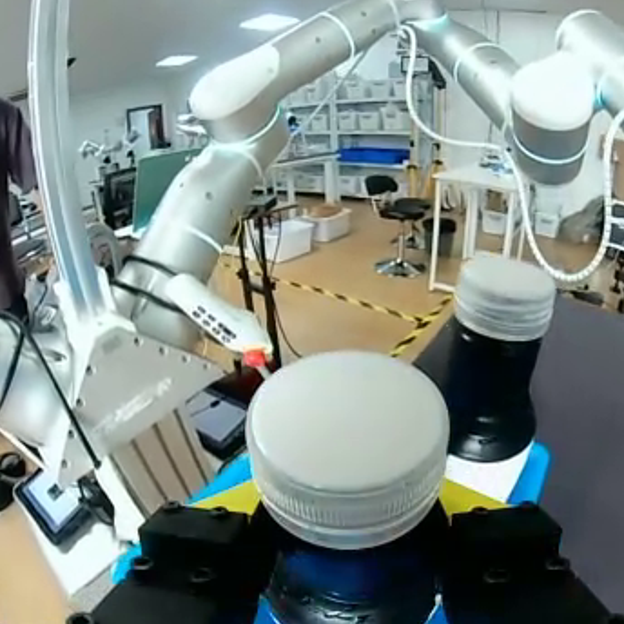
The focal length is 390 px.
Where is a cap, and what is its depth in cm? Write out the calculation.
Location: (345, 425)
Edges: (249, 450), (447, 450)
Apparent span = 447 - 249 = 198 px
Actual span ≈ 4.0 cm
Depth = focal length * actual span / apparent span = 390 * 4.0 / 198 = 7.9 cm
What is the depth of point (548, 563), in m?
0.066
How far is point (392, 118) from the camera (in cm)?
380.7
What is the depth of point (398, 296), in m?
2.309
